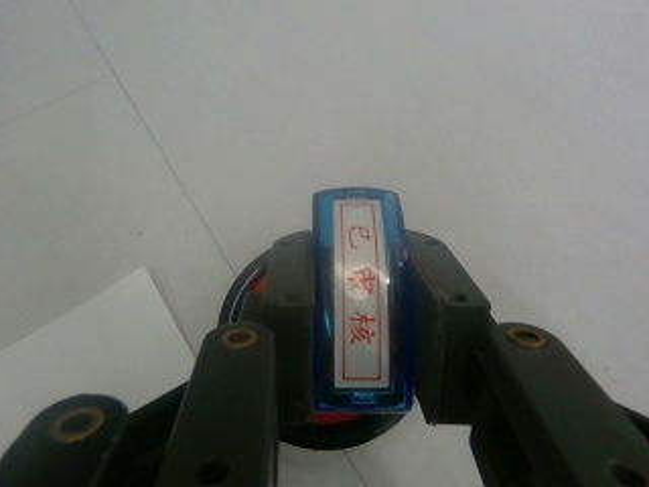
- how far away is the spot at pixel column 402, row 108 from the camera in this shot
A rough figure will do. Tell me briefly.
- The camera is 20 cm from the spot at pixel column 402, row 108.
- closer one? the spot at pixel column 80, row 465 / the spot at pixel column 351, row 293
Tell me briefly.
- I'd say the spot at pixel column 80, row 465.
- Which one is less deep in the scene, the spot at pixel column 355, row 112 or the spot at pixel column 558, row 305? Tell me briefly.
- The spot at pixel column 558, row 305 is closer.
